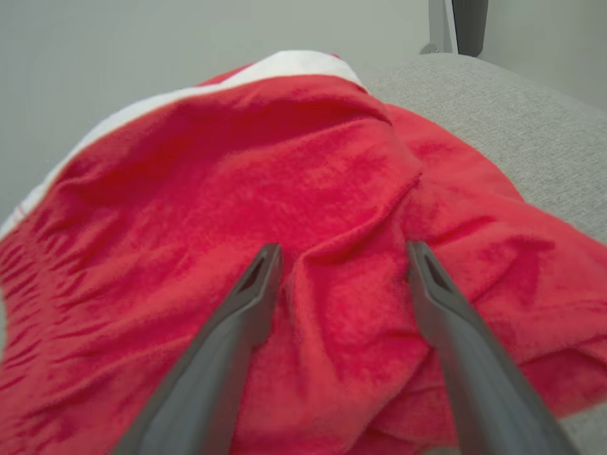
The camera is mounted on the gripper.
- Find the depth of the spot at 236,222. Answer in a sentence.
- The spot at 236,222 appears at a camera distance of 128 mm.
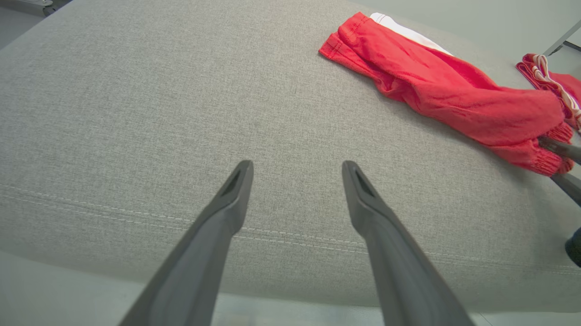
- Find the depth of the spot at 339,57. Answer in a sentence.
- The spot at 339,57 appears at a camera distance of 243 mm.
